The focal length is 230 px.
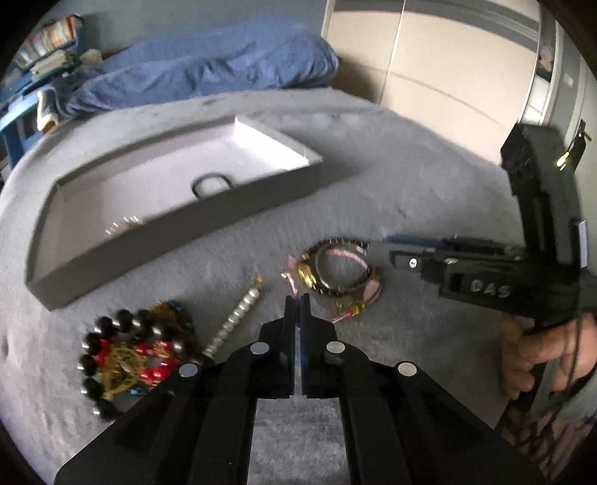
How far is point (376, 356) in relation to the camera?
120 millimetres

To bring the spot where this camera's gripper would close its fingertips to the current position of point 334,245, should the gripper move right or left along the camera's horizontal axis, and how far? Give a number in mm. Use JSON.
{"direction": "right", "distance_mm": 29}

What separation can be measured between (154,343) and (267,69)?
1024 mm

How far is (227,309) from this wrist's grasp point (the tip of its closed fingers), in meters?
0.04

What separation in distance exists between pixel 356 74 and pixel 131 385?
6.280ft

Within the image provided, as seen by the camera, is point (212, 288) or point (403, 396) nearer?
point (403, 396)

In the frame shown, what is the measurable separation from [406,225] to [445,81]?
1.27 m

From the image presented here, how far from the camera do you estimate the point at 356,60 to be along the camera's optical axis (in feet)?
4.14

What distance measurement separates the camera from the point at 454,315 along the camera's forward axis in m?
0.14

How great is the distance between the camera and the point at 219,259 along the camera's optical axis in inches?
6.28

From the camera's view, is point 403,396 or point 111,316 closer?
point 403,396

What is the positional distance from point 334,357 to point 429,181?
0.34 m

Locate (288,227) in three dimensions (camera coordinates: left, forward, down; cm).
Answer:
(0.8, 19.3, -1.6)

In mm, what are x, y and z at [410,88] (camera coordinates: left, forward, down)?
(-684, 1032, -965)

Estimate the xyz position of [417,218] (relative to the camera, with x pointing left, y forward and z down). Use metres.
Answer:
(-0.132, 0.231, -0.031)

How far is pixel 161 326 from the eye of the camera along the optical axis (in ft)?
0.34

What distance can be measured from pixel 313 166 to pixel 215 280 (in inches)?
5.30

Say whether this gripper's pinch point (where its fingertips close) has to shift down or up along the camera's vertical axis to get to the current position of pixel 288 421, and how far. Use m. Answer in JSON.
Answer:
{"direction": "down", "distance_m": 0.052}

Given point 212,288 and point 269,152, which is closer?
point 212,288

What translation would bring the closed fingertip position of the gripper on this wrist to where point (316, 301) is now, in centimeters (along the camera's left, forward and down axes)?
(-1.2, 1.5, 0.1)

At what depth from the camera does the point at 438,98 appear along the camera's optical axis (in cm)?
91.1

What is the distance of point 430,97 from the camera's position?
95.4 centimetres

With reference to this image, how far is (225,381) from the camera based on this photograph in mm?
60

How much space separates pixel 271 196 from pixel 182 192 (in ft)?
0.32

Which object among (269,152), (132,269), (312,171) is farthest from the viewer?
(269,152)

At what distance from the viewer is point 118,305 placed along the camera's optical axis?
0.389 feet

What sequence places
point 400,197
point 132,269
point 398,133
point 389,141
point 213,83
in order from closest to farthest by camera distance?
point 132,269 → point 400,197 → point 389,141 → point 398,133 → point 213,83
